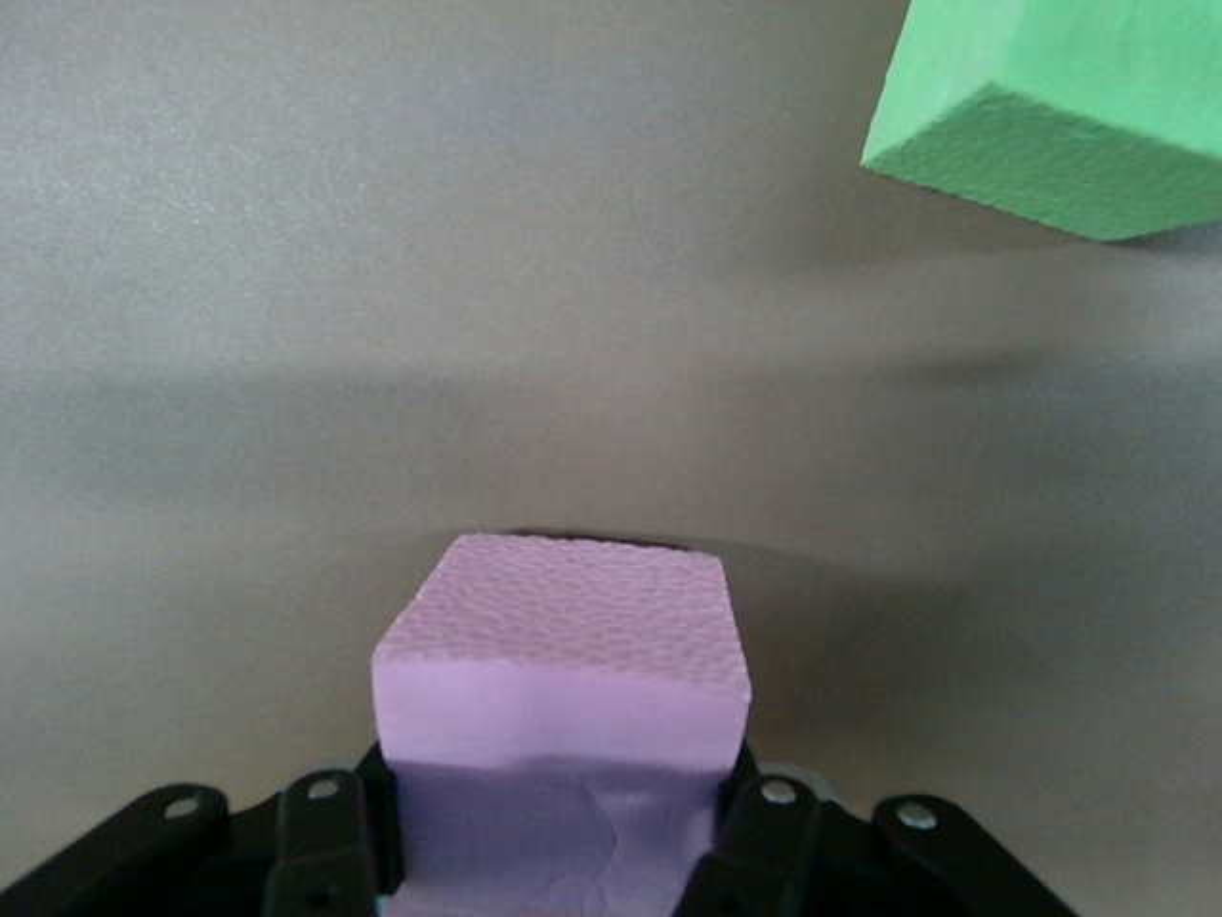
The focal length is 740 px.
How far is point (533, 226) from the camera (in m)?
0.169
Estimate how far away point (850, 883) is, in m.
0.104
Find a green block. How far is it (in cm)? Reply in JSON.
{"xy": [1058, 113], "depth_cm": 11.5}
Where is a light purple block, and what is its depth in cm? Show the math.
Location: (562, 688)
Opposite edges: (377, 725), (743, 725)
Size in the image = 743 − 377 = 366 px
Physical size ≈ 5.8 cm
Depth = focal length × physical size / size in the image = 740 × 5.8 / 366 = 11.7 cm
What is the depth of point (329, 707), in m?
0.194
